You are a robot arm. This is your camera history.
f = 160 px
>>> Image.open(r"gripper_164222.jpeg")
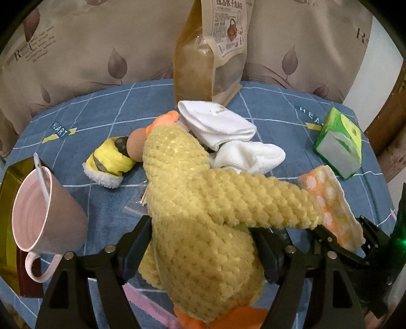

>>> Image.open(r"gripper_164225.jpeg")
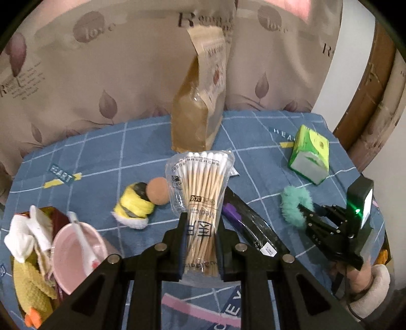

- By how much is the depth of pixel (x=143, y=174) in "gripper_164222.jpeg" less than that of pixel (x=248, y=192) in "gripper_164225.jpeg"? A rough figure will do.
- 84 millimetres.
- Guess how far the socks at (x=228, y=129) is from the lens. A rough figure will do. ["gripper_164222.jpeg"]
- 153 millimetres.
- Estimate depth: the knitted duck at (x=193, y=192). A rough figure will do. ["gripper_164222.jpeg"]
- 98 millimetres.
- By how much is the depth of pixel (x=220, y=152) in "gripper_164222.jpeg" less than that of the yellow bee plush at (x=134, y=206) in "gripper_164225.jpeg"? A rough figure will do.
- 65 millimetres.
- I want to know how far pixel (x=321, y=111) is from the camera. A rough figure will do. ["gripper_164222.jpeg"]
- 305 millimetres.
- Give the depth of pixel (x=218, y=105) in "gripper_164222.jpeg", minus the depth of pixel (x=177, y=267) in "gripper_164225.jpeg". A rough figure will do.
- 123 millimetres.
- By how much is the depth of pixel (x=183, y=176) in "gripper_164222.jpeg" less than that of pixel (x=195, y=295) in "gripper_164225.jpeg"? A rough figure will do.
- 63 millimetres.
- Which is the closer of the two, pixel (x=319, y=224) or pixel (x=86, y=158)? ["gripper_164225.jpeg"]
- Pixel (x=319, y=224).
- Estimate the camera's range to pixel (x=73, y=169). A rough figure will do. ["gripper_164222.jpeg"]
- 195 millimetres.
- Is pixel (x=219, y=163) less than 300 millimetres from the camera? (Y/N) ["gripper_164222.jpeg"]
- Y.
